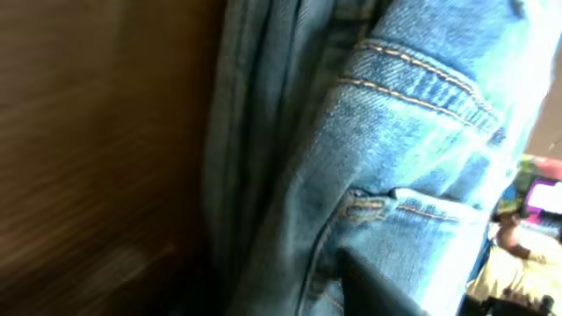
Q1. vertical offset of the denim seen at x=379, y=93 from the tool axis in the end effector's frame? Tell me briefly.
A1. Approximately 5.3 cm up.

Q2. The denim seen at x=379, y=93: left or right of the hand? Tell me briefly.
A2. The denim seen at x=379, y=93? right.

Q3. How deep is the denim seen at x=379, y=93 relative to the fingertips, in the gripper's pointing direction? Tell me briefly.
A3. Close to 1.2 cm.

